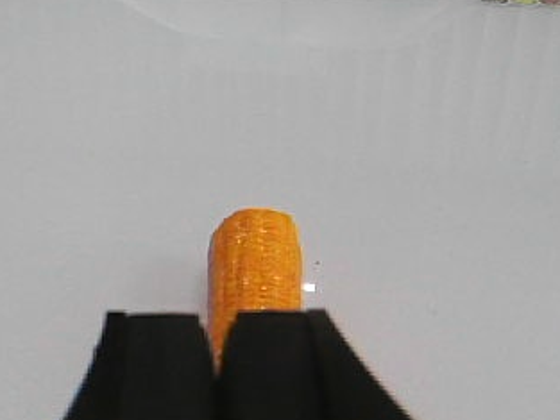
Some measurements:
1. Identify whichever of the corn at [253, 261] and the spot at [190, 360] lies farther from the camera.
That's the corn at [253, 261].
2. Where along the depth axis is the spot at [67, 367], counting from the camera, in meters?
It's 0.380 meters away.
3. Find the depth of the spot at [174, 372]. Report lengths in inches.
The camera is 4.1 inches from the spot at [174, 372].
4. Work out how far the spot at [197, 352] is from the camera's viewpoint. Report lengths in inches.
Estimated at 4.3 inches.
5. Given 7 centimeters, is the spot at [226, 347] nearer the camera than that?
No.
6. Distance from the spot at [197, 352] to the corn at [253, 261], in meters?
Roughly 0.271 meters in a straight line.
